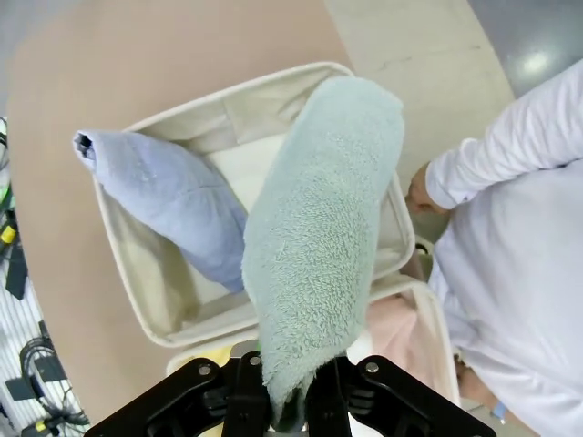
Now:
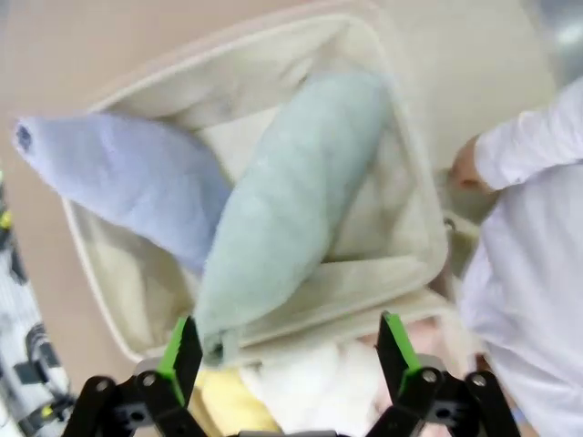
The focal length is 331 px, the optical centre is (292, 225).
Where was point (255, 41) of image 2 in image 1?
[264, 82]
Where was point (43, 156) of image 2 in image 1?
[101, 159]
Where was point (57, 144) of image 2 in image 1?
[112, 151]
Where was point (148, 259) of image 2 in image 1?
[164, 260]
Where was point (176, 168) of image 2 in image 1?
[196, 181]
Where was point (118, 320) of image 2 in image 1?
[143, 308]
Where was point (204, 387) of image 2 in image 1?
hidden
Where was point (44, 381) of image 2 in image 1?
[37, 397]
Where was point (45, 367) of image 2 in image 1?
[39, 382]
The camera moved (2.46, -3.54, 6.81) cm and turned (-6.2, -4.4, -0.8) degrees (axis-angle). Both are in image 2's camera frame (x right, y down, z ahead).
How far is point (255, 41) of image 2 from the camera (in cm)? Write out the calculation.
Same point in image 1: (264, 82)
Lens distortion: too large to triangulate
Estimated depth ≈ 21.8 cm
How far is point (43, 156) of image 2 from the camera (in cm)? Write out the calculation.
Same point in image 1: (101, 159)
Lens distortion: too large to triangulate
Estimated depth ≈ 16.2 cm
